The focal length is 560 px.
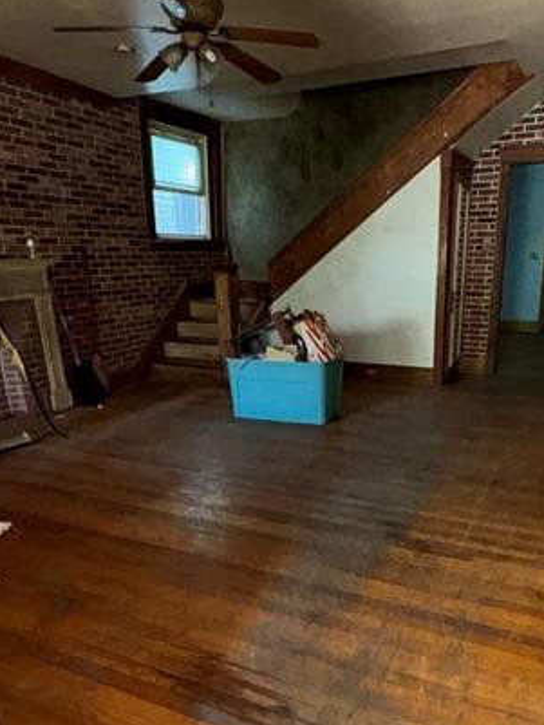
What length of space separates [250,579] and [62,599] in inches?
27.4

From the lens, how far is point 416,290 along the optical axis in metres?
4.78

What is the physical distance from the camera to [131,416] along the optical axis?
448cm

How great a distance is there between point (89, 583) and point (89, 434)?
1.99 meters

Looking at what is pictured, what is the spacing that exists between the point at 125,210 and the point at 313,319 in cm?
264

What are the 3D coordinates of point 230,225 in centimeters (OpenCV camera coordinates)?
(-44, -161, 718)

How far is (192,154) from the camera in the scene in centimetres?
678

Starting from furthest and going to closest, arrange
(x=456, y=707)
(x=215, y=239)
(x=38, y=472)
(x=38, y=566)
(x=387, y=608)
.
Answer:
(x=215, y=239), (x=38, y=472), (x=38, y=566), (x=387, y=608), (x=456, y=707)

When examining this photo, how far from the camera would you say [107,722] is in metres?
1.53

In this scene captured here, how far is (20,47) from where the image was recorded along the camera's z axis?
14.2ft

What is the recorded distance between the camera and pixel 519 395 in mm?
4506

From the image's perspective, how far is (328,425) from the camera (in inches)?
154

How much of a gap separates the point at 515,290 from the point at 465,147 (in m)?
3.91

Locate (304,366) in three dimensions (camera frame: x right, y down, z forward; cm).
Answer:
(24, 5, 384)

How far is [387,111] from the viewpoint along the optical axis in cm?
585

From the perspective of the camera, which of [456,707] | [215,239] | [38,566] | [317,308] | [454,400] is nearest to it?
[456,707]

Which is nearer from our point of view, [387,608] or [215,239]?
[387,608]

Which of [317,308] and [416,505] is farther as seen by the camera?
[317,308]

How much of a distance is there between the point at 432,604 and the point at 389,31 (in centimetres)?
350

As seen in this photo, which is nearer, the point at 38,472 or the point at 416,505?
the point at 416,505

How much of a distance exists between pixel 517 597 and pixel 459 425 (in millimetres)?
2000

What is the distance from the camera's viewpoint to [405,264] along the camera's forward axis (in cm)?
478

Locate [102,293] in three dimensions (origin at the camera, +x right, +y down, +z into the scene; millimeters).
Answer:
(-1491, -573, 5441)
